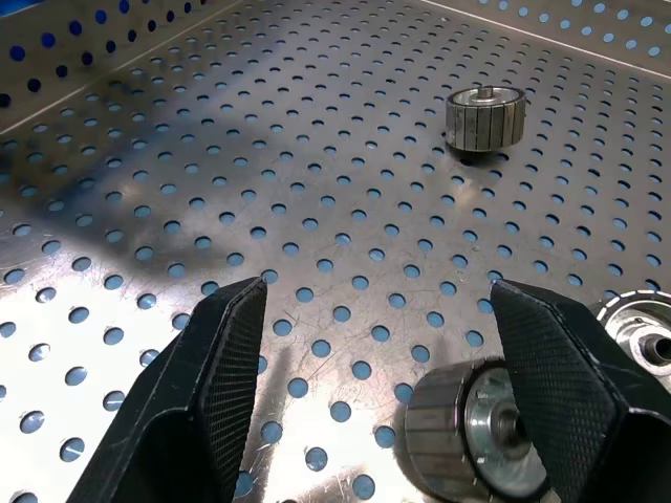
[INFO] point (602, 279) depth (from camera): 16.4 centimeters
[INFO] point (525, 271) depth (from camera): 16.2 centimeters
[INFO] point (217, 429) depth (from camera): 6.6 centimeters
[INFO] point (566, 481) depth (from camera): 6.9 centimeters
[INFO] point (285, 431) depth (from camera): 12.0 centimeters
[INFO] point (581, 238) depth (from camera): 17.6 centimeters
